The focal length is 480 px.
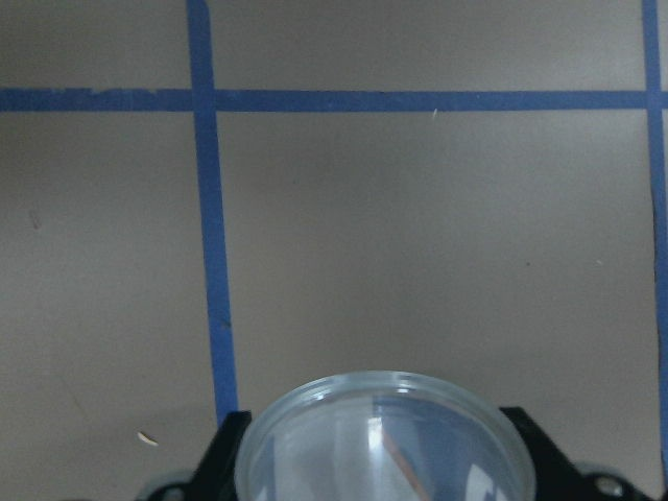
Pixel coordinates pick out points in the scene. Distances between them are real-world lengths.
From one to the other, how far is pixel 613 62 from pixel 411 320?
0.176m

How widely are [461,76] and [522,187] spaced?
0.064 meters

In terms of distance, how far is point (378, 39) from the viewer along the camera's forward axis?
0.231 metres

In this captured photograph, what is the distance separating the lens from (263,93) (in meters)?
0.221

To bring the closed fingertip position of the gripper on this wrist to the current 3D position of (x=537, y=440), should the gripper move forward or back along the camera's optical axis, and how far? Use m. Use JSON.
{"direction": "back", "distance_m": 0.035}

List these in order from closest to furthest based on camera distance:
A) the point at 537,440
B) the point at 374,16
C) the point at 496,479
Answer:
the point at 537,440 < the point at 496,479 < the point at 374,16

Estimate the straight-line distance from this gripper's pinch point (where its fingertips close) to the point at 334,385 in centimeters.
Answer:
1.9

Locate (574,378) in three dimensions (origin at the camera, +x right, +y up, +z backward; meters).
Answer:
(0.127, -0.067, -0.257)

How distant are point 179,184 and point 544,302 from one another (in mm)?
190

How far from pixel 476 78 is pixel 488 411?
0.161 m

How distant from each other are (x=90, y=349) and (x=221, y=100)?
12.3cm

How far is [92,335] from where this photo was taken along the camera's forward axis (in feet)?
0.684

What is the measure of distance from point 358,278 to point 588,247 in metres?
0.126

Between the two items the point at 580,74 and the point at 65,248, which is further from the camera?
the point at 580,74

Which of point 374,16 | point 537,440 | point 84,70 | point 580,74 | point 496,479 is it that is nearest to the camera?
point 537,440

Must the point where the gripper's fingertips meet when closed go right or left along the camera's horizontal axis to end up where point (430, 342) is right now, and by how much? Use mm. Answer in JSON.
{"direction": "right", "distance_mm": 35}

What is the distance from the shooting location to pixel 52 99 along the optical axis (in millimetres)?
204

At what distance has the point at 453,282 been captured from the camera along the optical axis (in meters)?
0.241

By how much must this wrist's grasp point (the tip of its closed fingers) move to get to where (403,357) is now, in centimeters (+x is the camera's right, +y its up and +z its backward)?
(2.1, 0.6, -7.7)

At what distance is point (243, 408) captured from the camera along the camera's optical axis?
0.728ft

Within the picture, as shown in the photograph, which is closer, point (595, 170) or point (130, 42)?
point (130, 42)

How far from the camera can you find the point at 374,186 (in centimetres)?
23.2

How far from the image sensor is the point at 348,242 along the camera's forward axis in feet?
0.755

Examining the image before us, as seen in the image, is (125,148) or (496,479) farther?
(125,148)

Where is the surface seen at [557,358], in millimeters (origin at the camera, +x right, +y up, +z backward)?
(117, -56, -254)

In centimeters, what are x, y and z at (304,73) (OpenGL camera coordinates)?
(-1.4, 8.3, -22.4)

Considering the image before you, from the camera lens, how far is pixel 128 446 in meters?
0.213
